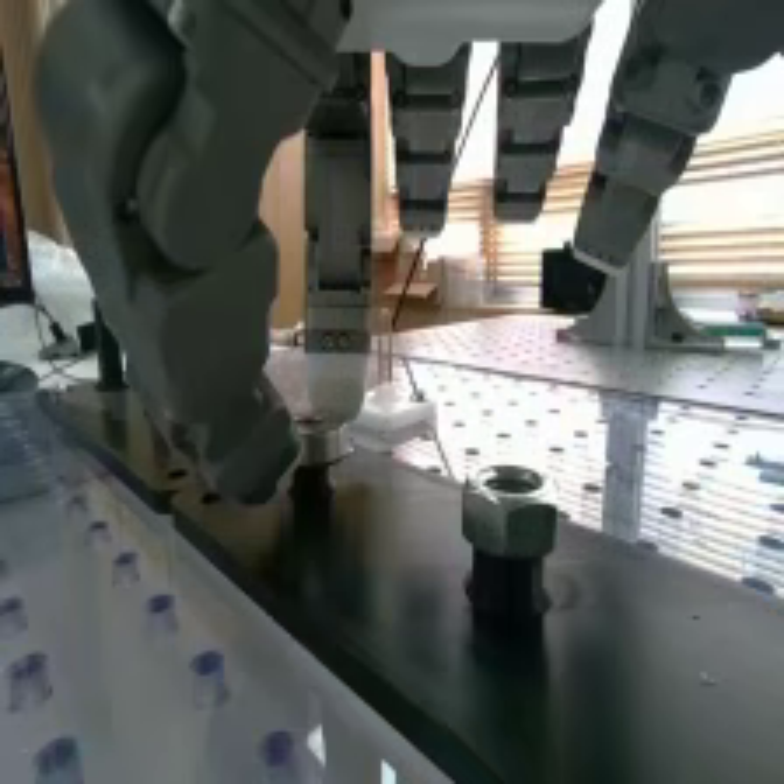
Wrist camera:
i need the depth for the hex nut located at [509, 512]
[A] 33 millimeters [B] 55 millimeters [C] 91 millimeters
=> C
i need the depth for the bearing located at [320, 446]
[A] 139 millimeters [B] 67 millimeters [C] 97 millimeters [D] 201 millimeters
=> A
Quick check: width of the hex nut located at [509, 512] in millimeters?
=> 18 millimeters
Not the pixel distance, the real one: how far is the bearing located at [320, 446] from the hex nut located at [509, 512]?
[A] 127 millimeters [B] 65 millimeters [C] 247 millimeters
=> B
